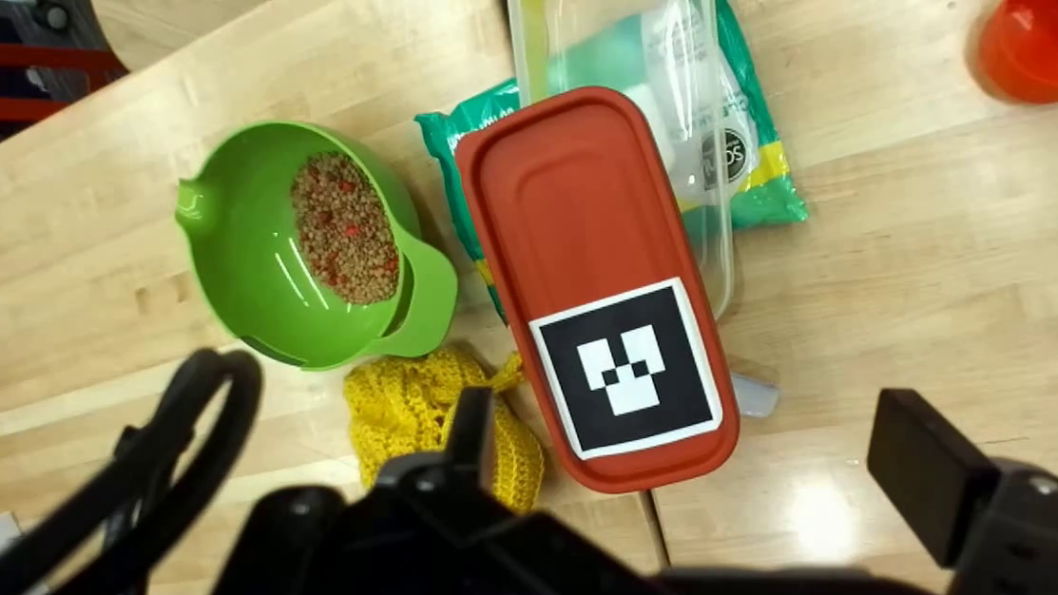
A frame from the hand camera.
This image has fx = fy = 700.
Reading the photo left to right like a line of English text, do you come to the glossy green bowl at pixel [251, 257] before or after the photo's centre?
Before.

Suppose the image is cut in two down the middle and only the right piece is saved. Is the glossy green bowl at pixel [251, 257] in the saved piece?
No.

